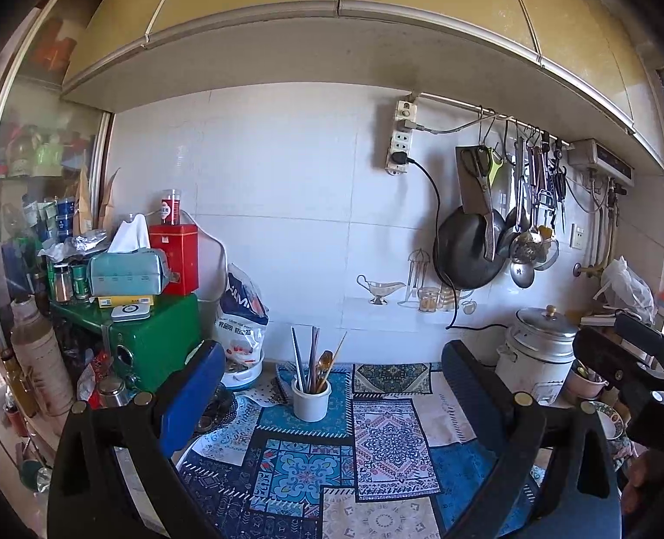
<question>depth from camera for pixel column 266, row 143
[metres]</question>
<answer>Estimated at 0.637 meters.</answer>
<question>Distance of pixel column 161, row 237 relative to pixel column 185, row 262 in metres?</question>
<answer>About 0.097 meters.</answer>
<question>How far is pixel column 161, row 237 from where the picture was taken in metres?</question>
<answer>It's about 0.605 meters away.</answer>
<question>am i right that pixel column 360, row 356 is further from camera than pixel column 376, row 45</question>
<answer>Yes.</answer>
